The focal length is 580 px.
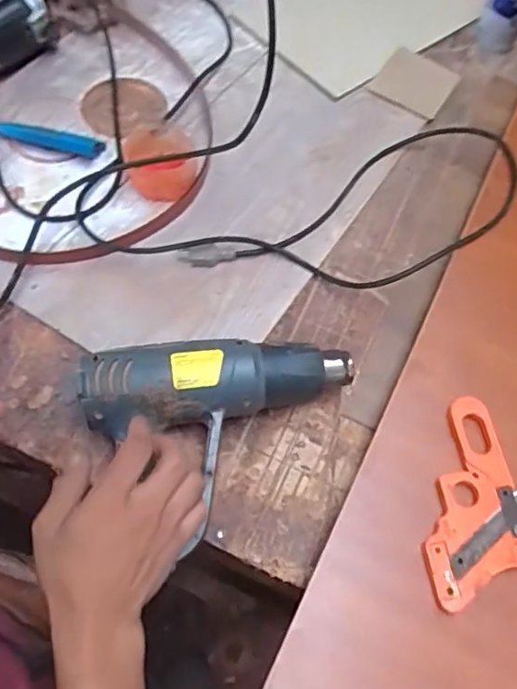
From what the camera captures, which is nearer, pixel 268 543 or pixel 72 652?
pixel 72 652

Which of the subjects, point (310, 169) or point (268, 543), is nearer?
point (268, 543)

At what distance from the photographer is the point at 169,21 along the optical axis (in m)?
0.837

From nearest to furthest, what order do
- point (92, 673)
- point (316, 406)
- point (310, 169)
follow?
point (92, 673) < point (316, 406) < point (310, 169)

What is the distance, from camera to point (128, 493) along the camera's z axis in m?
0.396

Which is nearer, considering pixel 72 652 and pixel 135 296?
pixel 72 652

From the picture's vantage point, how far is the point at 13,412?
57.6cm

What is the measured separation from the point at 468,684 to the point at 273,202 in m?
0.528

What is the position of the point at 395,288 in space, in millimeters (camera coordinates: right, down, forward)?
(154, -62, 654)

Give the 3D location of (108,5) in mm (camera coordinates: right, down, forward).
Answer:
(-200, -451, 805)

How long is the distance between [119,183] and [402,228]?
13.29 inches

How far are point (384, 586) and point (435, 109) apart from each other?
2.062 ft

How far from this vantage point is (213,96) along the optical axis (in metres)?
0.777

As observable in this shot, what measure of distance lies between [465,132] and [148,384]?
54.0 cm

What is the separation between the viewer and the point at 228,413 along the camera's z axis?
533 mm

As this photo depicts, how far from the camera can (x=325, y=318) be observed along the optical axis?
63.6 cm

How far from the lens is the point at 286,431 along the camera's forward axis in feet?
1.898

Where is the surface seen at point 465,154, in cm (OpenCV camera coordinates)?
(26.1, -23.8, 74.0)

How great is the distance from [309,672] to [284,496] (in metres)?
0.157

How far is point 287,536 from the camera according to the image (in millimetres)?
529

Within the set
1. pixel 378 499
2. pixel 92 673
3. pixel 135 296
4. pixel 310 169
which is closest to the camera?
pixel 92 673

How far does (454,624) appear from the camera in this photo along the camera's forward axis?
1.493 feet

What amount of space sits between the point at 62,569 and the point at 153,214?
0.435m
